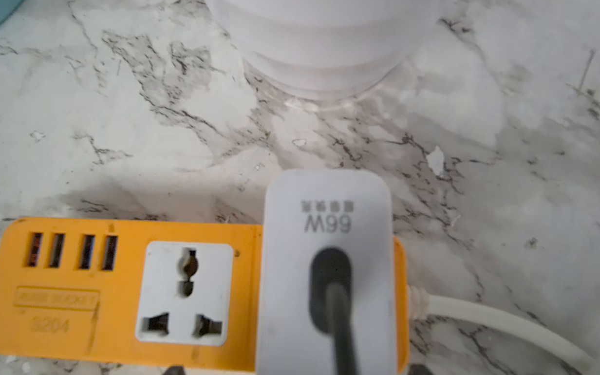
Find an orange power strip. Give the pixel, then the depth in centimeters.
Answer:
(121, 290), 11.7 centimeters

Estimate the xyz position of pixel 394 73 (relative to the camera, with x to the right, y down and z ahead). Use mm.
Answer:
(48, -54, 172)

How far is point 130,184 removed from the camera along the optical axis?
0.160 meters

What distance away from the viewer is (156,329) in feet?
0.382

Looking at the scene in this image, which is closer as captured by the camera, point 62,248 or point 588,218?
point 62,248

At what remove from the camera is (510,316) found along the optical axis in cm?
13.6

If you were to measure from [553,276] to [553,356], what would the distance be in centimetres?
3.0

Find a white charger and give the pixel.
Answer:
[290, 340]

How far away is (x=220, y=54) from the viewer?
7.02 inches

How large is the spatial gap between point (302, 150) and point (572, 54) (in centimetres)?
14.4

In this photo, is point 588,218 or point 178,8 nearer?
point 588,218

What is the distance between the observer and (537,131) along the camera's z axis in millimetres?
162

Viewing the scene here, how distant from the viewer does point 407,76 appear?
0.172 m

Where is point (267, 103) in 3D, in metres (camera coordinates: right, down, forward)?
(-0.017, -0.040, 0.170)

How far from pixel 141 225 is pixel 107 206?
0.048 metres

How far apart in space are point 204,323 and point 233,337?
0.045 feet

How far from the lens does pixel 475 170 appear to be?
0.158m

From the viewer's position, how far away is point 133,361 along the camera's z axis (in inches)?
4.35

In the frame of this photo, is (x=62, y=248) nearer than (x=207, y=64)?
Yes
